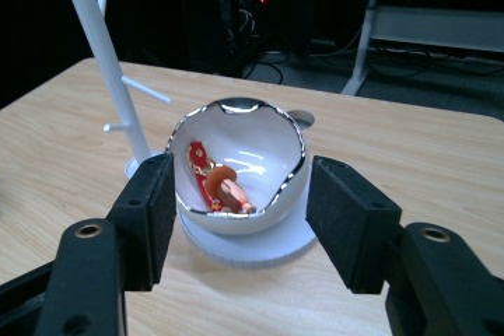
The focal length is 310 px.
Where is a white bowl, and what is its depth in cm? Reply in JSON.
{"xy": [248, 133], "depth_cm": 34.1}
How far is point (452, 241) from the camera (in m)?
0.06
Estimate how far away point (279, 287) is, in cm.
27.5
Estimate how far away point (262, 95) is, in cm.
50.6
